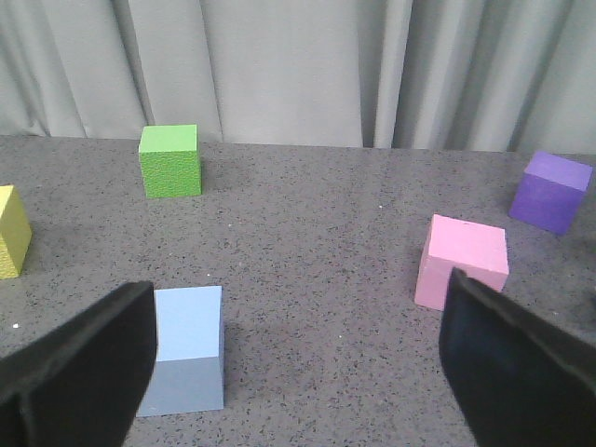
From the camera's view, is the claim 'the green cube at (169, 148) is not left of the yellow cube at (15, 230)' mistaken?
No
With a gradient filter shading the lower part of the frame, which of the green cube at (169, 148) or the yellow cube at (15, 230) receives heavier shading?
The yellow cube
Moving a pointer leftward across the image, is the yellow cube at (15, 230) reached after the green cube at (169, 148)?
Yes
